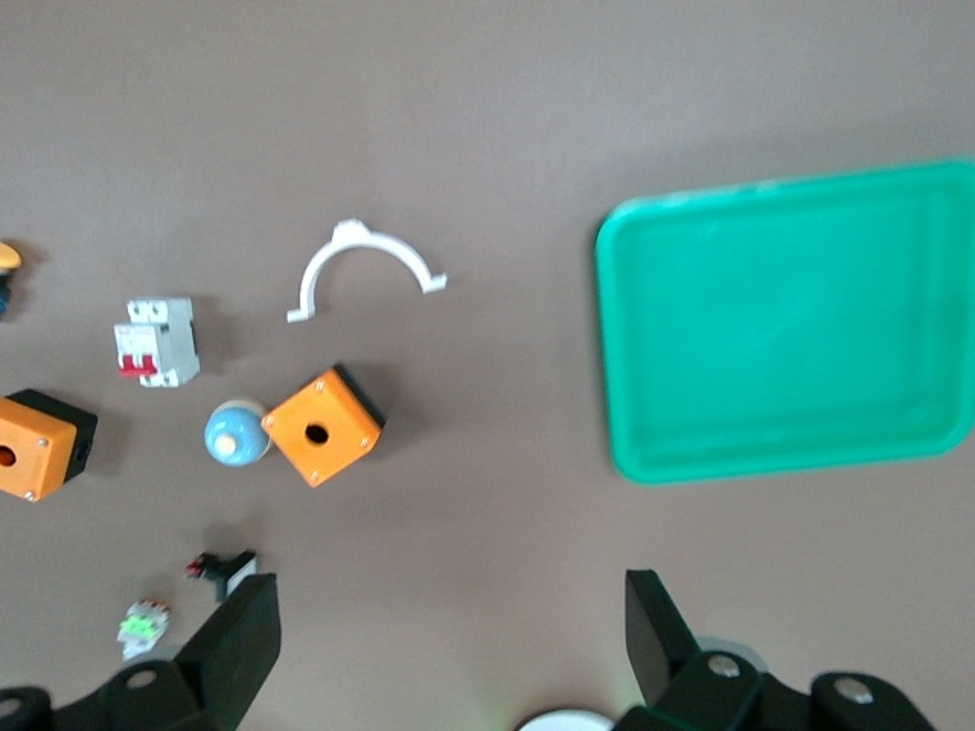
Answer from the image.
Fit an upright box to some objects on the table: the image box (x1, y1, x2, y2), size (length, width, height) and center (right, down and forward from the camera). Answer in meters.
1. white circuit breaker: [114, 298, 200, 387], [0.079, 0.043, 0.072], [-0.298, -0.023, 0.539] m
2. orange black box: [262, 364, 384, 487], [0.083, 0.078, 0.065], [-0.146, 0.050, 0.556] m
3. blue round button: [204, 401, 270, 466], [0.056, 0.056, 0.045], [-0.236, 0.060, 0.574] m

